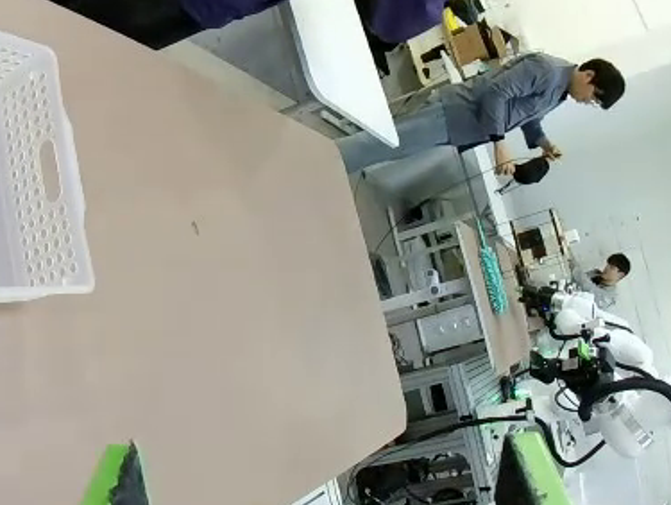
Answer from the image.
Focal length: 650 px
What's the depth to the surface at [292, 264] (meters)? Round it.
~0.93 meters
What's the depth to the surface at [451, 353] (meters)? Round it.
~3.60 meters
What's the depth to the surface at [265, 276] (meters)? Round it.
~0.85 meters
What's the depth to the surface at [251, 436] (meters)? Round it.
~0.72 meters
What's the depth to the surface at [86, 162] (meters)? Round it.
~0.60 meters
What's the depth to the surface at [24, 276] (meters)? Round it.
~0.49 meters
